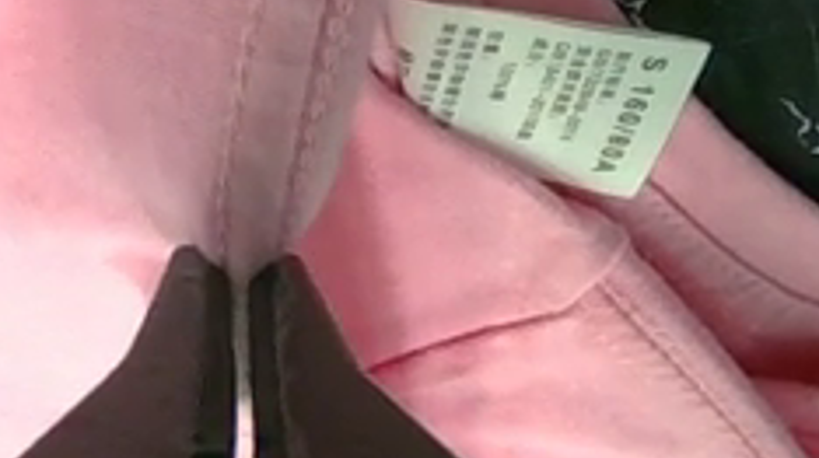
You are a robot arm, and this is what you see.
Input: For the longest reach from an image edge to the white care label at (551, 96), should the arm enter from the left or right edge?
A) right
B) left
Output: B
Input: Which half of the photo could be discarded by mistake without losing the white care label at (551, 96), right or left?
A) right
B) left
Output: B
